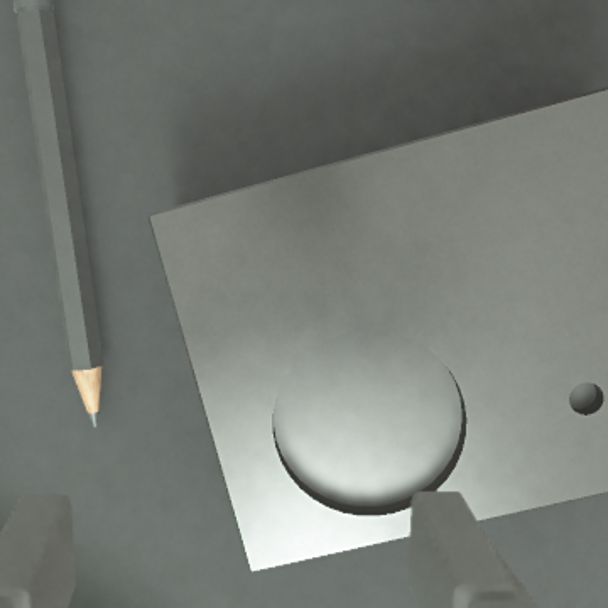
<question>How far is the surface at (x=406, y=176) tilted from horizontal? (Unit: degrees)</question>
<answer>0 degrees</answer>
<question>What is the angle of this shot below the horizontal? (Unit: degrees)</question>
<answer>81 degrees</answer>
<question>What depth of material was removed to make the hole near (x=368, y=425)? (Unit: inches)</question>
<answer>0.2 inches</answer>
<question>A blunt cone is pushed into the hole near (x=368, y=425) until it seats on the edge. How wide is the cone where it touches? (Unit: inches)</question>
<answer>1.5 inches</answer>
